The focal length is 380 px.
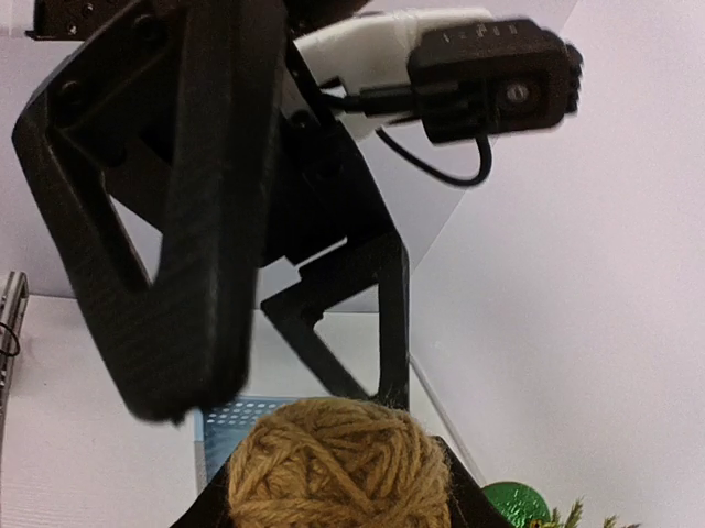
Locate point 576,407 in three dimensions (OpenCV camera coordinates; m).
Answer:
(0.354, 0.218, 0.477)

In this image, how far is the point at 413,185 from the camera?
646 mm

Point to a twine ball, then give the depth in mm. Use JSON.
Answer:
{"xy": [336, 462], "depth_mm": 61}

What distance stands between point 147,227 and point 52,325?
0.221 m

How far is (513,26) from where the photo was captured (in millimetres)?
88

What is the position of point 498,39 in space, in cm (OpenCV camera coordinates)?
(4.4, -6.4, 8.8)

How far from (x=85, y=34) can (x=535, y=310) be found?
0.639m

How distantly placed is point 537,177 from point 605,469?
48.1cm

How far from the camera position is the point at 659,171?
39.4 cm

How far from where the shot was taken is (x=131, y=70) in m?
0.061

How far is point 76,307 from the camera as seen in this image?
50.3cm

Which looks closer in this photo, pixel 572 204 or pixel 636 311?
pixel 636 311

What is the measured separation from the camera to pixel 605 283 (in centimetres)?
46.4

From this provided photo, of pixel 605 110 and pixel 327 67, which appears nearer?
pixel 327 67

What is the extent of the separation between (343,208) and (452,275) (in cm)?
61.4

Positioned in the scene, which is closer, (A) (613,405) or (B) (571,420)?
(A) (613,405)

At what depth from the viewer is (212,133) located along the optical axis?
0.148ft

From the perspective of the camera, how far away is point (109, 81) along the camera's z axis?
6.2 cm
